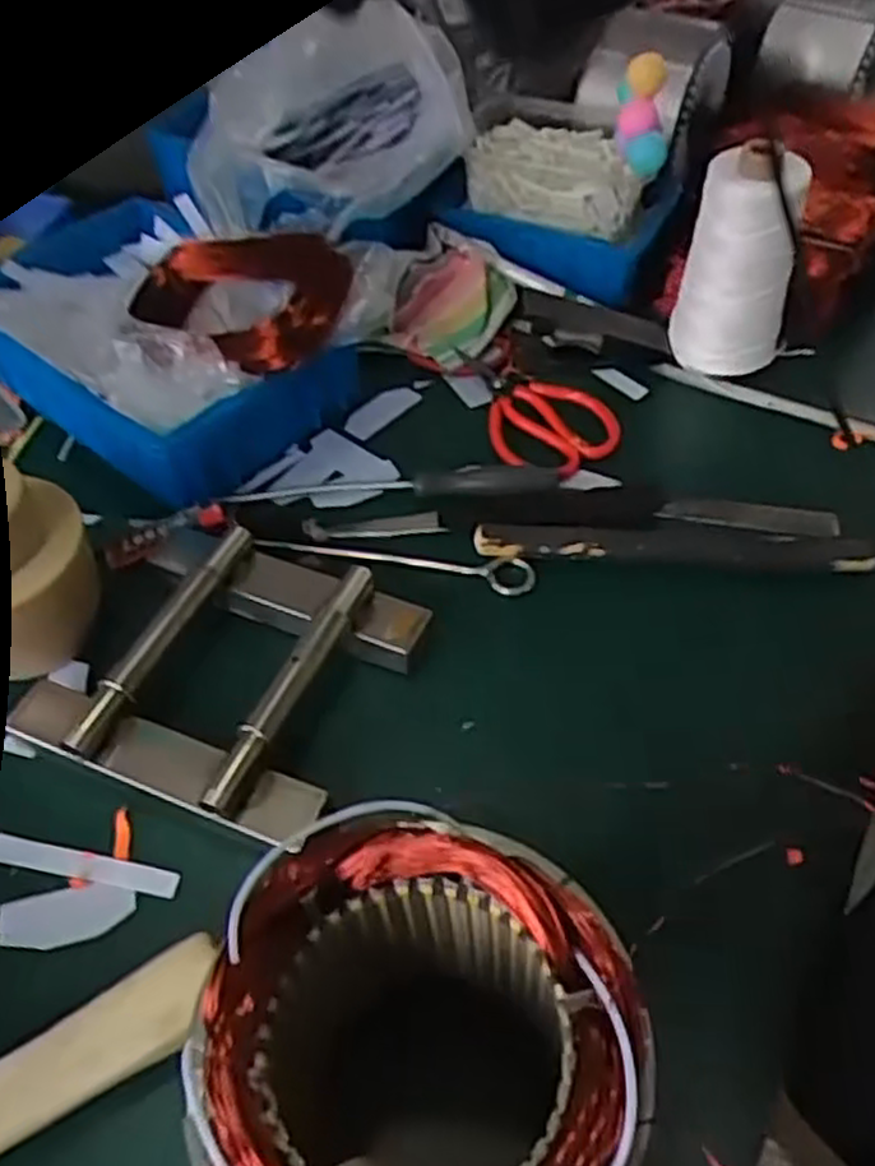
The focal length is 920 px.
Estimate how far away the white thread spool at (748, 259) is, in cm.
69.7
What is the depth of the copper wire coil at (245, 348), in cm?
66.5
